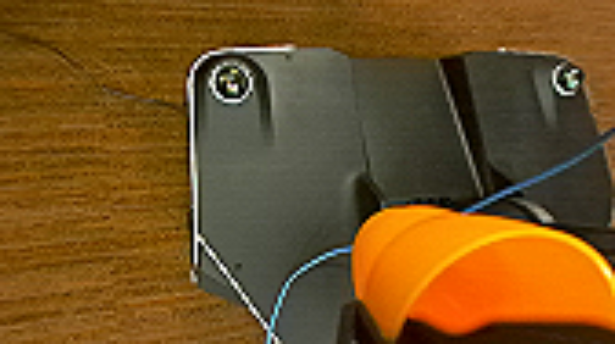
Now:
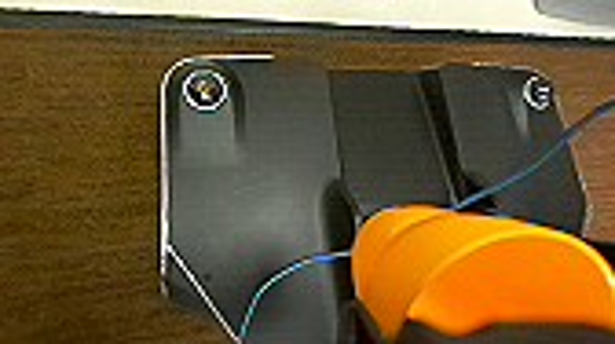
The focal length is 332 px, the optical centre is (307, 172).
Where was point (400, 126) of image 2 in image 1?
[424, 116]
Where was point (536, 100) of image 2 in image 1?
[564, 87]
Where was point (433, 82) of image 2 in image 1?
[457, 69]
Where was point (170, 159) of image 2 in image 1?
[198, 151]
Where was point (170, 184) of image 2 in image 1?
[199, 177]
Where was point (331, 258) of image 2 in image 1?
hidden
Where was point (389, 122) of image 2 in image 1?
[413, 113]
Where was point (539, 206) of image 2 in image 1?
[567, 197]
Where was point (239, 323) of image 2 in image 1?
[269, 313]
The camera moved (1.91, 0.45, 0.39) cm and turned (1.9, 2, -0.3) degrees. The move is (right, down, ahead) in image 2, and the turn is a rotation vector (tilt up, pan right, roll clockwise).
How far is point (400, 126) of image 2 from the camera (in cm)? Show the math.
In image 1: (424, 116)
Lens distortion: small
Without the rotation = (424, 116) rotated by (-1.9, -2, 0.3) degrees = (411, 128)
Parallax in x = 411 - 400 = 11 px
Pixels from centre = 411 - 307 = 104 px
Depth = (focal length · move right - pixels from centre · move ahead) / parallax = (332 · 1.91 - 104 · 0.39) / 11 = (634.12 - 40.56) / 11 = 593.56 / 11 = 54.0 cm
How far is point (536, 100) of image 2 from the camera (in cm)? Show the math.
In image 1: (564, 87)
Lens distortion: small
Without the rotation = (564, 87) rotated by (-1.9, -2, 0.3) degrees = (544, 102)
Parallax in x = 544 - 536 = 8 px, too small to triangulate
Depth ≈ 56.0 cm
